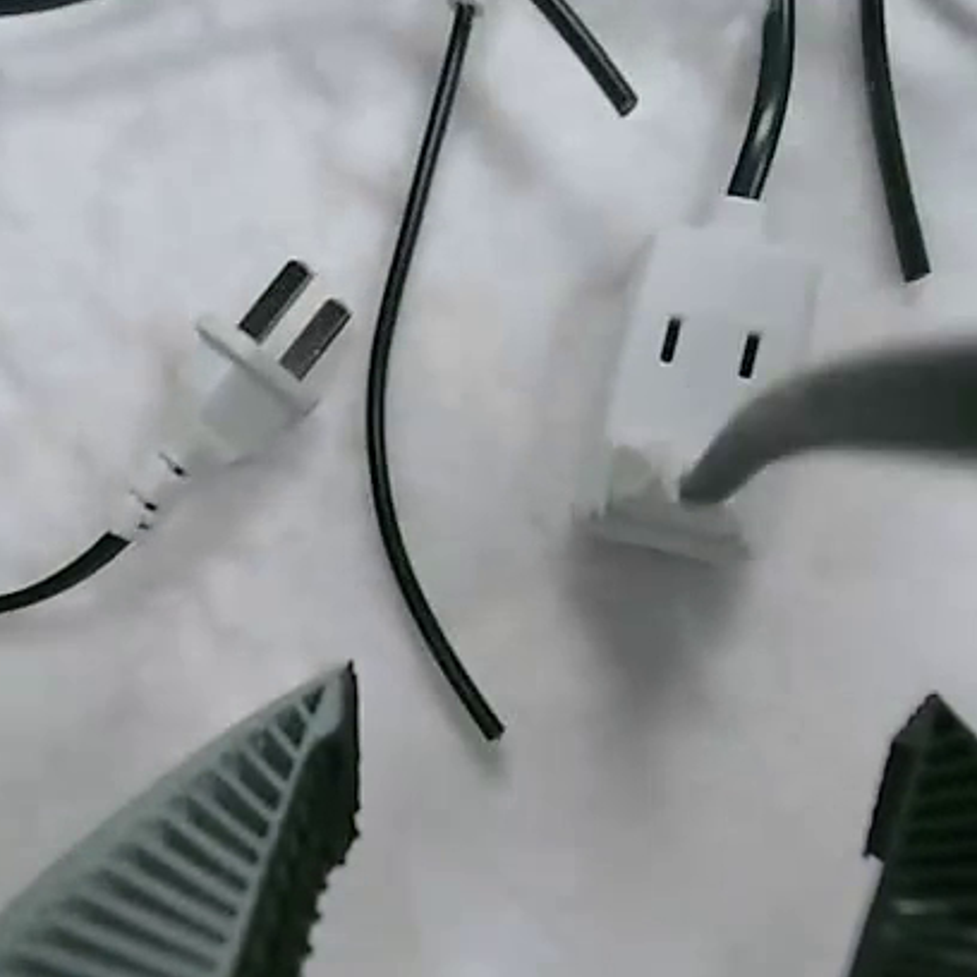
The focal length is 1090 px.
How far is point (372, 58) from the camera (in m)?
0.168
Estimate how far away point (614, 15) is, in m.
0.164
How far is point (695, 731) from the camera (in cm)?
17.0
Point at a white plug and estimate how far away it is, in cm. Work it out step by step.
Location: (721, 317)
Edges: (660, 546), (747, 202)
Size in pixels = √((747 - 660)² + (546 - 202)²) = 355 px
True size ≈ 5.2 cm
Depth = focal length × true size / size in pixels = 1090 × 5.2 / 355 = 16.0 cm
